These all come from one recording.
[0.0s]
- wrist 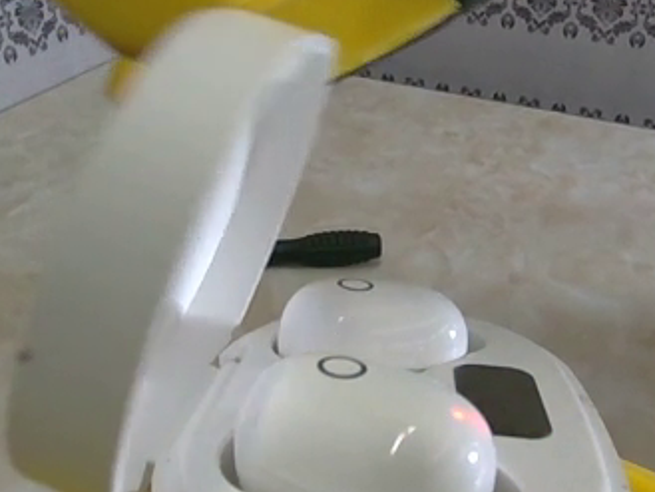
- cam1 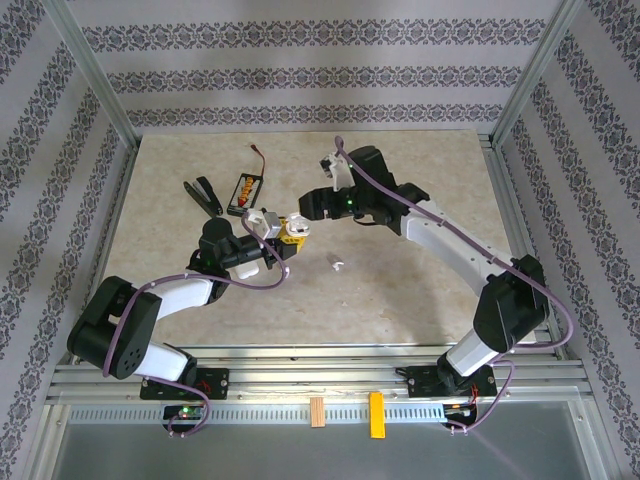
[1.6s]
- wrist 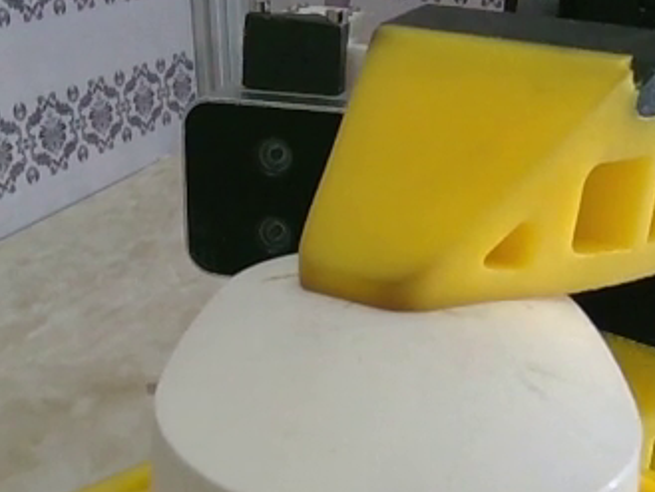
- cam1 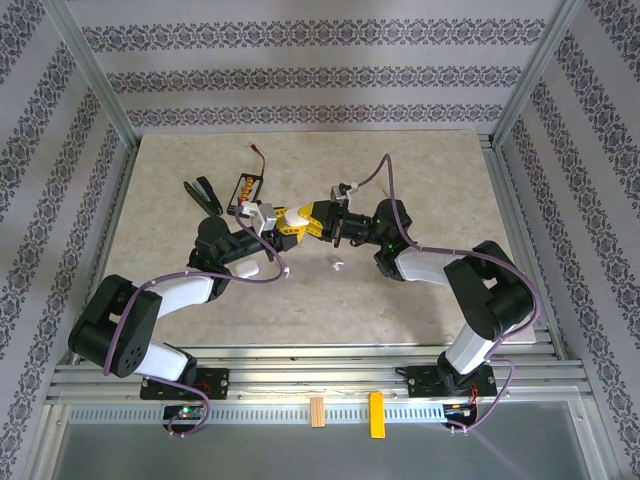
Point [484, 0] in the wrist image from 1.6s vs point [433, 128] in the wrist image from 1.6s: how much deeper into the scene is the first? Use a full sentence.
Relative to point [433, 128] in the wrist image from 1.6s, point [484, 0] in the wrist image from 1.6s is further back by 62.5 centimetres.
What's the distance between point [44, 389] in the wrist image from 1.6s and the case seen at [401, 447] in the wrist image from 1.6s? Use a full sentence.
The segment joining point [44, 389] in the wrist image from 1.6s and the case seen at [401, 447] in the wrist image from 1.6s has a length of 46.6 centimetres.
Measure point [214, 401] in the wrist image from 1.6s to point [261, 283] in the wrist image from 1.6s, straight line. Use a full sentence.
Measured in 3D, the distance from point [214, 401] in the wrist image from 1.6s to point [261, 283] in the wrist image from 1.6s is 2.1 centimetres.
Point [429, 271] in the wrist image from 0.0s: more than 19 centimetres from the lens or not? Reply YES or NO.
YES.
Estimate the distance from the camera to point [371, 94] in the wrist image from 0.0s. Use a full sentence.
Looking through the camera, point [371, 94] in the wrist image from 0.0s is about 68.1 centimetres away.
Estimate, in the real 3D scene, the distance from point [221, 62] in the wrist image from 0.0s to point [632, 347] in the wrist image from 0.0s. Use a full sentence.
The distance separating point [221, 62] in the wrist image from 0.0s and point [632, 347] in the wrist image from 0.0s is roughly 38.4 centimetres.
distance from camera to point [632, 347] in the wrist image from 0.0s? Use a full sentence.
Point [632, 347] in the wrist image from 0.0s lies at roughly 39.6 centimetres from the camera.
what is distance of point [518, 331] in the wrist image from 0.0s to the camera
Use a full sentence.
Measured from the camera, point [518, 331] in the wrist image from 0.0s is 41.0 centimetres away.
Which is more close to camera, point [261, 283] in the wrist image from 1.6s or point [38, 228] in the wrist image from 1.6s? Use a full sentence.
In the comparison between point [261, 283] in the wrist image from 1.6s and point [38, 228] in the wrist image from 1.6s, the closer to the camera is point [261, 283] in the wrist image from 1.6s.
